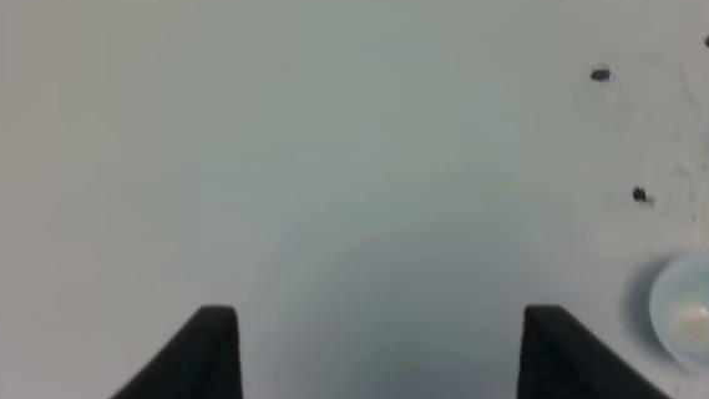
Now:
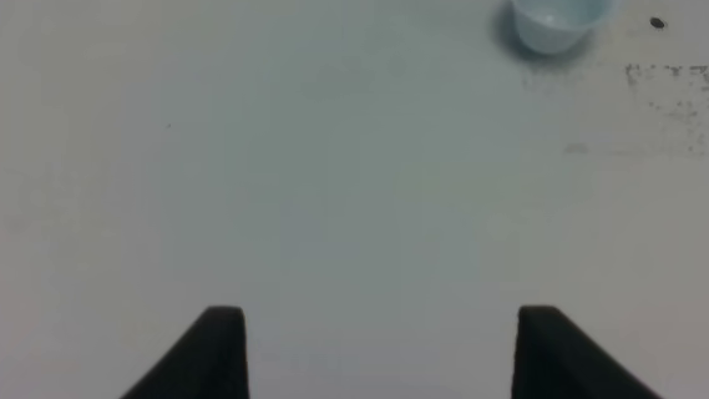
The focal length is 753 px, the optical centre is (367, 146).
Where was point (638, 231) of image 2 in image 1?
out of view
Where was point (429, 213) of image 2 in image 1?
out of view
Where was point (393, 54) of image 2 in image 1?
out of view
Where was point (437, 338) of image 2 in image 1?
out of view
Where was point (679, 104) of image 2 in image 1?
out of view
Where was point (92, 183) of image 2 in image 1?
out of view
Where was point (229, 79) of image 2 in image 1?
out of view
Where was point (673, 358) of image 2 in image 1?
out of view
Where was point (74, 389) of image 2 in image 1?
out of view
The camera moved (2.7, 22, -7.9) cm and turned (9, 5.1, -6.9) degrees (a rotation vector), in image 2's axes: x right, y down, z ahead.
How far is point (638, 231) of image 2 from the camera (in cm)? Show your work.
Same point in image 1: out of view, so can't triangulate
Depth by eye ~ 34.0 cm
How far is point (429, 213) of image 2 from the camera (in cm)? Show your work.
Same point in image 1: out of view, so can't triangulate
Depth by eye ~ 34.1 cm
